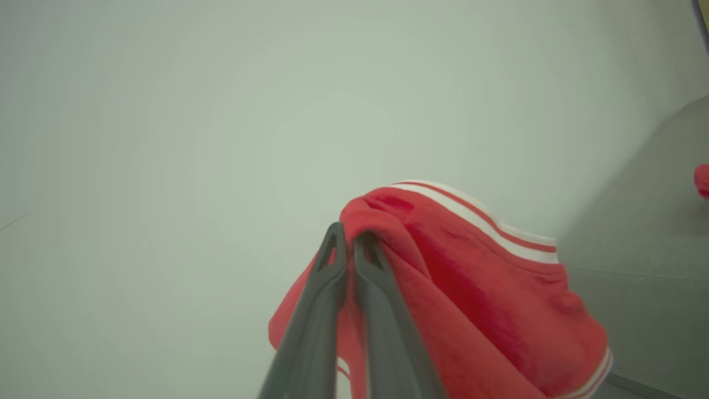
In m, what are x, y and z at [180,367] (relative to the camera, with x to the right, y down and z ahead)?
(-0.238, 0.242, 0.363)

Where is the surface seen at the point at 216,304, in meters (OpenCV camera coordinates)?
(-0.195, 0.161, 0.383)

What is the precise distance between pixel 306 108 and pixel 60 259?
1.249 feet

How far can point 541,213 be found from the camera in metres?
0.612

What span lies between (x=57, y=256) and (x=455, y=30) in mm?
741

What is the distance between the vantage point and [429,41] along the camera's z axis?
0.522 m

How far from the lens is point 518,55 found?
606mm

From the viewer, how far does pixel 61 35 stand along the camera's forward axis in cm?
32.2

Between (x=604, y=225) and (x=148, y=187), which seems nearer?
(x=148, y=187)

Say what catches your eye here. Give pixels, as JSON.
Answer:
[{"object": "bunched cloth", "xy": [471, 277]}]

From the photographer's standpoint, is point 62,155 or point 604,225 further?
point 604,225

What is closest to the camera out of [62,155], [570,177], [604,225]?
[62,155]

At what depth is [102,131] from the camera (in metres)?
0.338

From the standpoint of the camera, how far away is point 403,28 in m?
0.503

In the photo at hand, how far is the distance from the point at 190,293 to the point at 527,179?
68.0 centimetres

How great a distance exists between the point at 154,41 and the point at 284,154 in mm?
232

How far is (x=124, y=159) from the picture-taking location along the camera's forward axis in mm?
347

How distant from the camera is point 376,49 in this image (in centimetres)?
48.3
